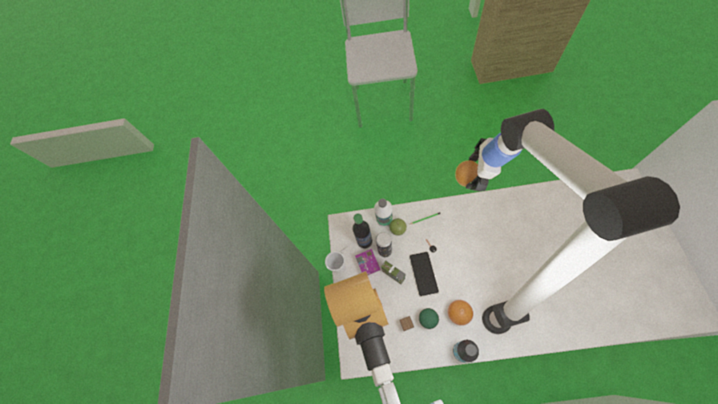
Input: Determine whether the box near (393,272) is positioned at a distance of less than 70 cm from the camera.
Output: no
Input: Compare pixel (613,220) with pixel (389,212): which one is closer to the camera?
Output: pixel (613,220)
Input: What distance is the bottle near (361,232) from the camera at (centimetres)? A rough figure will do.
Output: ~114 cm
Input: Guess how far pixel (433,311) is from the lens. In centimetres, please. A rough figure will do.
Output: ~110 cm
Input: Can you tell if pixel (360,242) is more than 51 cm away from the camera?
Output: yes
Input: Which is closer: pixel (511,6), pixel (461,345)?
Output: pixel (461,345)
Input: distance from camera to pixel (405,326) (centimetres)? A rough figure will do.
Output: ~111 cm
